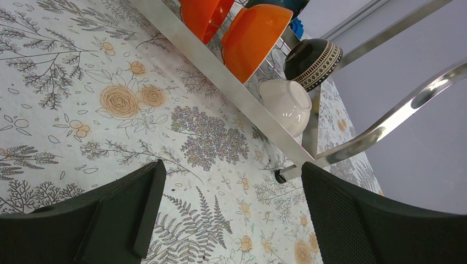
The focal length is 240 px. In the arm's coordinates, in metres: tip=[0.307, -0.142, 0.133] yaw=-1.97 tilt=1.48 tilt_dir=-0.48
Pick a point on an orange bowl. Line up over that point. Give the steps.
Orange bowl: pixel (260, 22)
Spot straight below the gripper: (147, 207)
Gap right in the image ≈ 0.041 m
Gap up in the image ≈ 0.198 m
Image right, in the arm's axes = (cos(yaw), sin(yaw)) = (cos(-1.97), sin(-1.97)) = (-0.389, -0.921)
Image up, in the arm's axes = (-sin(yaw), cos(yaw)) = (0.921, -0.389)
Move = gap right * image right + gap up * image up = 0.041 * (-0.389, -0.921) + 0.198 * (0.921, -0.389) = (0.166, -0.115) m
New position = tip + move = (0.307, -0.142) + (0.166, -0.115) = (0.473, -0.257) m
Length of the move = sqrt(0.166^2 + (-0.115)^2) = 0.202 m
Lined up already (within 0.02 m)? 0.202 >= 0.02, so no
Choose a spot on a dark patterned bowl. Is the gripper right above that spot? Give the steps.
Dark patterned bowl: pixel (313, 58)
Spot straight below the gripper: (147, 207)
Gap right in the image ≈ 0.186 m
Gap up in the image ≈ 0.261 m
Image right, in the arm's axes = (cos(yaw), sin(yaw)) = (cos(-1.97), sin(-1.97)) = (-0.389, -0.921)
Image up, in the arm's axes = (-sin(yaw), cos(yaw)) = (0.921, -0.389)
Move = gap right * image right + gap up * image up = 0.186 * (-0.389, -0.921) + 0.261 * (0.921, -0.389) = (0.168, -0.273) m
New position = tip + move = (0.307, -0.142) + (0.168, -0.273) = (0.475, -0.415) m
Length of the move = sqrt(0.168^2 + (-0.273)^2) = 0.321 m
Lined up (within 0.02 m)? 0.321 >= 0.02, so no
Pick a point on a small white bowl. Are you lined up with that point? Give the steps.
Small white bowl: pixel (284, 95)
Spot straight below the gripper: (147, 207)
Gap right in the image ≈ 0.132 m
Gap up in the image ≈ 0.164 m
Image right, in the arm's axes = (cos(yaw), sin(yaw)) = (cos(-1.97), sin(-1.97)) = (-0.389, -0.921)
Image up, in the arm's axes = (-sin(yaw), cos(yaw)) = (0.921, -0.389)
Move = gap right * image right + gap up * image up = 0.132 * (-0.389, -0.921) + 0.164 * (0.921, -0.389) = (0.100, -0.185) m
New position = tip + move = (0.307, -0.142) + (0.100, -0.185) = (0.407, -0.327) m
Length of the move = sqrt(0.100^2 + (-0.185)^2) = 0.210 m
Lined up (within 0.02 m)? 0.210 >= 0.02, so no
